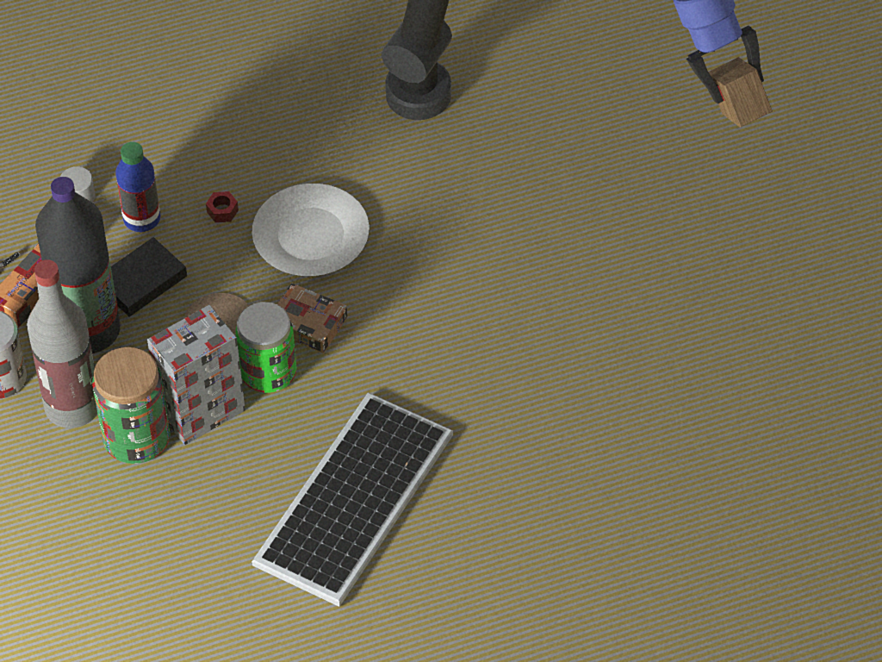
The real width of the plate seen at (310, 229) is roughly 0.16 m.
The direct distance between the bottle seen at (61, 352) and the plate seen at (310, 229) works out to 0.48 m.
The camera sees the bottle seen at (61, 352) at a depth of 4.15 m.
The jar seen at (131, 405) is approximately 0.09 m in width.
From the viewpoint of this photo, the jar seen at (131, 405) is 4.14 m away.
For the bottle seen at (61, 352), the width is 0.07 m.
